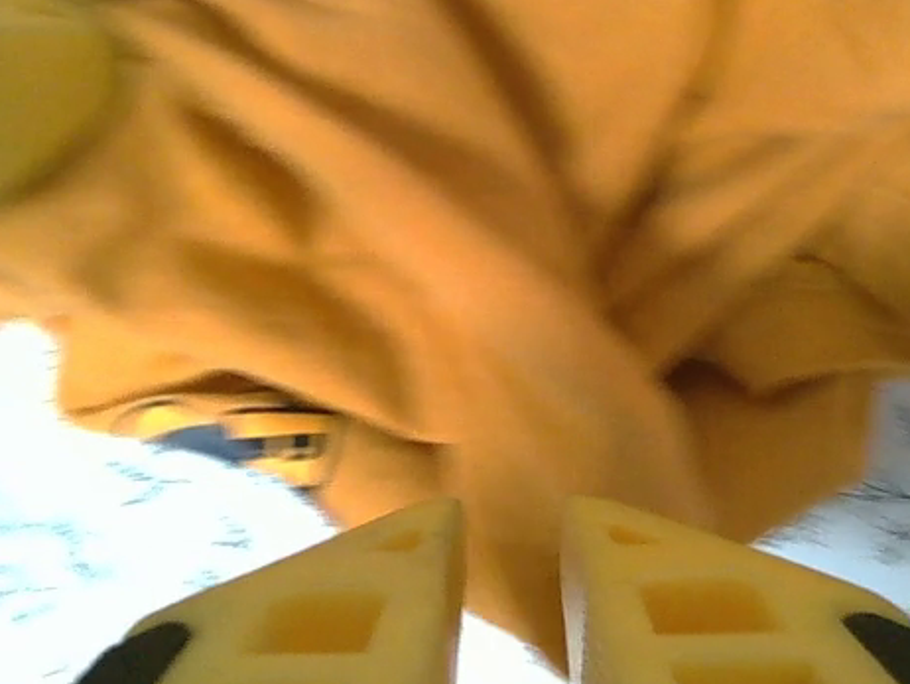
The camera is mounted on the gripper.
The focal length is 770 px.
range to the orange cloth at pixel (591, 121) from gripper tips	0.075 meters
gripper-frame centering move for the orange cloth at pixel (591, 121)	0.015 meters right; 0.032 meters up
